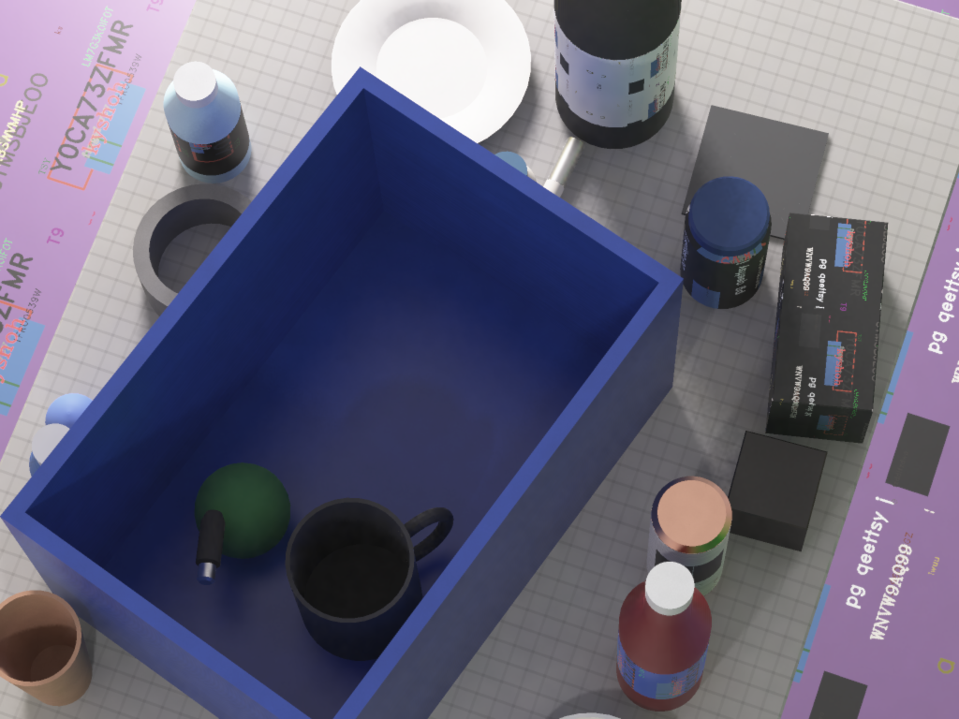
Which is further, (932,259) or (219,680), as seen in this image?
(932,259)

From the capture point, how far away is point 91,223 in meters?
2.80

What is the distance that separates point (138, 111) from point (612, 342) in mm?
948

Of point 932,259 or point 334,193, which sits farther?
point 932,259

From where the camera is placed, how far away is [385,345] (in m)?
2.08

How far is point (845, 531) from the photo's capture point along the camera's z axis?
2.68 metres

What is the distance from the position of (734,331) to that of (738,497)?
0.15 m

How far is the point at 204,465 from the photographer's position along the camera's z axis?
2053 millimetres

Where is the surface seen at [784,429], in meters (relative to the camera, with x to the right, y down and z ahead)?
(0.215, 0.049, 2.036)

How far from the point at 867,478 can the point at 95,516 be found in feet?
3.18

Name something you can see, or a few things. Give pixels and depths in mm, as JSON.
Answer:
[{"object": "cube", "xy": [774, 490], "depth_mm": 1977}, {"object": "can", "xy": [690, 529], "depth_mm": 1891}]

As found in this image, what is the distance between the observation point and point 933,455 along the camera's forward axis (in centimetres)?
269.9

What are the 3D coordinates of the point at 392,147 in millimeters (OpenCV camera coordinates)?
(-59, -145, 1974)

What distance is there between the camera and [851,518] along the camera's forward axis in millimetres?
2682

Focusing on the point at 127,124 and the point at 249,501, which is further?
the point at 127,124

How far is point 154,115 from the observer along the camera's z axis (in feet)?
7.04

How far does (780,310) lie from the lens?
2.00 meters

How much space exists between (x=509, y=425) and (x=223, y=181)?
0.931 ft
